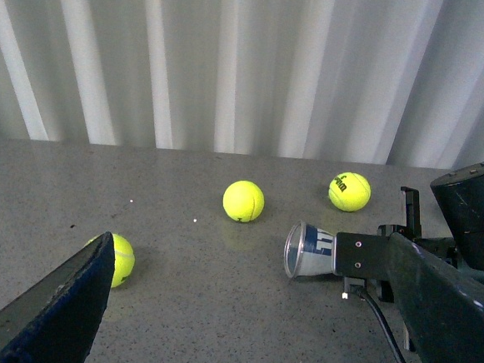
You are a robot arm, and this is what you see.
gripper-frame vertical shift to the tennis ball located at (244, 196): 218 millimeters down
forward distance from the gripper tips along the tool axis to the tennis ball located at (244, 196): 359 millimeters
